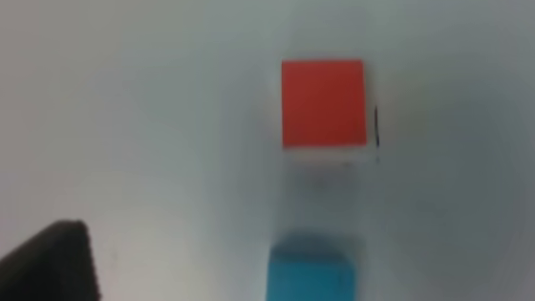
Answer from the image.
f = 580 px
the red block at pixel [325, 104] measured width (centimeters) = 3.9
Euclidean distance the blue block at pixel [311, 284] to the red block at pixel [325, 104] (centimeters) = 8.1
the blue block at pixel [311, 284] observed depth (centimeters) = 26.2
